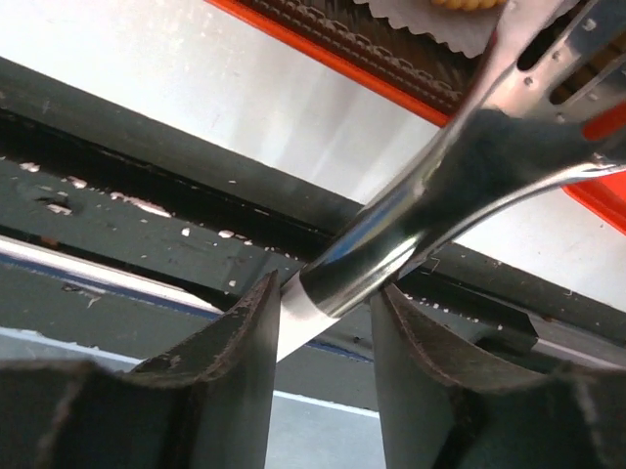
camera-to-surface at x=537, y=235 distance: 8 inches
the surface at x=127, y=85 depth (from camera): 6 inches
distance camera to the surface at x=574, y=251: 8 inches
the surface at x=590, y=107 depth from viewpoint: 3 inches
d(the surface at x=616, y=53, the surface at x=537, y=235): 6 inches
